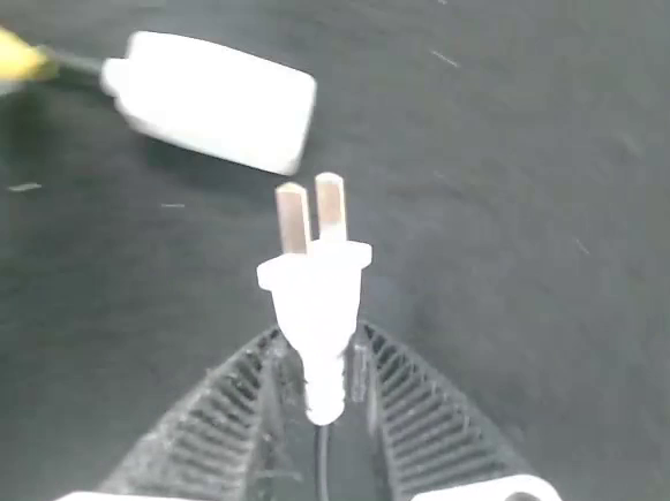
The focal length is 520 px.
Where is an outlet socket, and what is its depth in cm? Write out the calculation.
Position in the image: (213, 97)
Endpoints: (103, 68), (308, 126)
Apparent size = sqrt((308 - 103)**2 + (126 - 68)**2) = 213 px
True size ~ 7.1 cm
Depth = focal length * true size / apparent size = 520 * 7.1 / 213 = 17.3 cm
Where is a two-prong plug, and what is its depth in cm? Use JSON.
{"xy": [314, 282], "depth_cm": 11.1}
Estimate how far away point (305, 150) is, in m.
0.183
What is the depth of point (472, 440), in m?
0.091
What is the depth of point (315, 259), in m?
0.114
